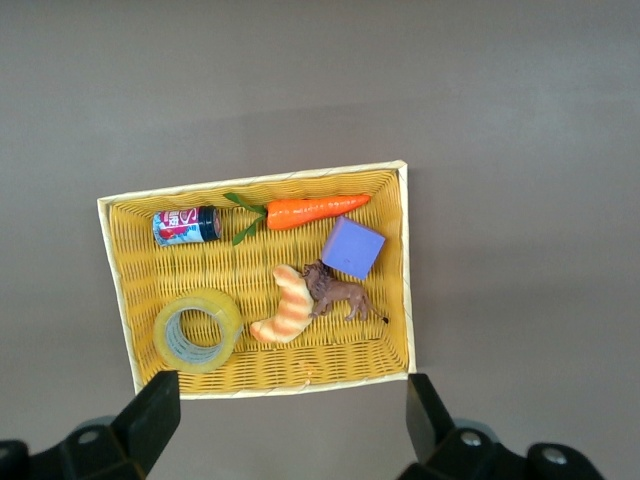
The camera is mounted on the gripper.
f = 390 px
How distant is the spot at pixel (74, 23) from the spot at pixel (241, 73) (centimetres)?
Just about 22.7 centimetres.
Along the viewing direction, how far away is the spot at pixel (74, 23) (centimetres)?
Close to 50.5 centimetres.
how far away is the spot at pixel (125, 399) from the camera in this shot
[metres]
The camera is 0.587 metres from the spot at pixel (125, 399).
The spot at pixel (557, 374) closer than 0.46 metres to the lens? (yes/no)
No
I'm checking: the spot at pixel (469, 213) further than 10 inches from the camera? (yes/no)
Yes
